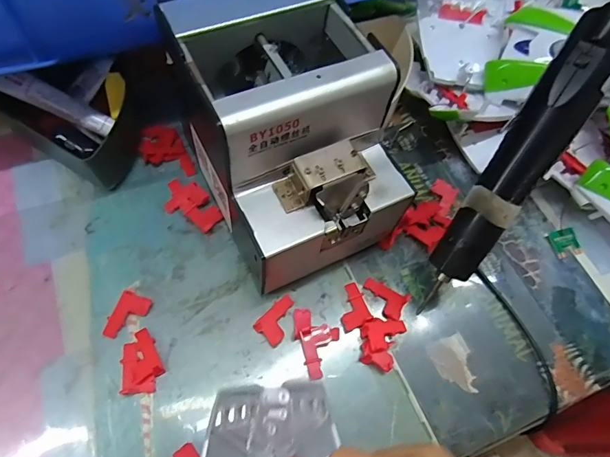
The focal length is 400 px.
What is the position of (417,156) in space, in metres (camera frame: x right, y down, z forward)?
(0.115, -0.074, 0.416)

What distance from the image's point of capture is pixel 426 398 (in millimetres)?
307

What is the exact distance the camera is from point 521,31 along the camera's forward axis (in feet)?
1.261

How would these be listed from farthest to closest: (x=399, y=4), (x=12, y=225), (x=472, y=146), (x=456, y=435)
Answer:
(x=399, y=4) → (x=472, y=146) → (x=12, y=225) → (x=456, y=435)

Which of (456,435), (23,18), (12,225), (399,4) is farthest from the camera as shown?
(399,4)

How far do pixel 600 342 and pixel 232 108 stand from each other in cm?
34.6

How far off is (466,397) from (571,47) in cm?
25.4

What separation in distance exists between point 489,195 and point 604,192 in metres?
0.151

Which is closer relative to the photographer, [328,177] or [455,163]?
[328,177]

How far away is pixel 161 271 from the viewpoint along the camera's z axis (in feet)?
1.089

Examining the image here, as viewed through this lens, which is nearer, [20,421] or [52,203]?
[20,421]

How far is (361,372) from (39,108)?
0.345 meters

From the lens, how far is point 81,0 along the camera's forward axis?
0.265m

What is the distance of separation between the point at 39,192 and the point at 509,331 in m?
0.421

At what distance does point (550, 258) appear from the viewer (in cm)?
37.5

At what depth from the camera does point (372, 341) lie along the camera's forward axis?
312 mm

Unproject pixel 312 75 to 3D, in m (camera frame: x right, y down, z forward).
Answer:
(0.005, -0.095, 0.248)

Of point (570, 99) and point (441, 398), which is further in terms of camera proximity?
point (441, 398)

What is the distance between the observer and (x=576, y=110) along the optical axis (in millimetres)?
267

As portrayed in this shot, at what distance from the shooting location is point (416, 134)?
42.9 cm

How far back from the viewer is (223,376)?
0.300m

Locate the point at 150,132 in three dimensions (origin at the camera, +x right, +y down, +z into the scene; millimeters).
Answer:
(-151, -94, 389)

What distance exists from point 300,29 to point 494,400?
32.0 centimetres
